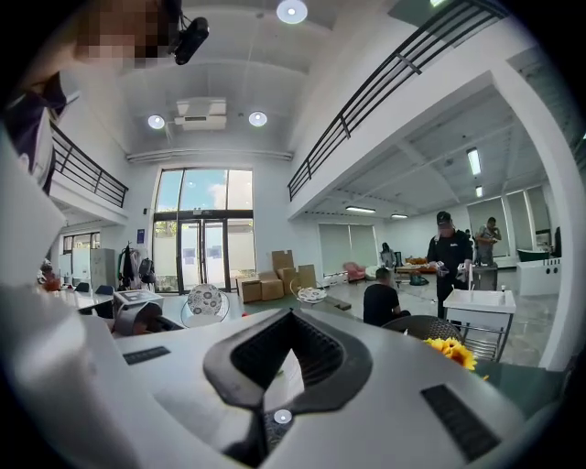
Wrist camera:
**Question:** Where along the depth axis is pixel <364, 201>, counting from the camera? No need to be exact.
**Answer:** 378 cm

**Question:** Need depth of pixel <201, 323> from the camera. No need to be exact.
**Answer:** 107 cm

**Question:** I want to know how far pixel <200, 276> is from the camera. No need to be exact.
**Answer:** 367 cm

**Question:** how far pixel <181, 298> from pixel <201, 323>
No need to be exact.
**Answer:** 328 cm

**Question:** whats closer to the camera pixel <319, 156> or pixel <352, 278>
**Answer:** Pixel <319, 156>

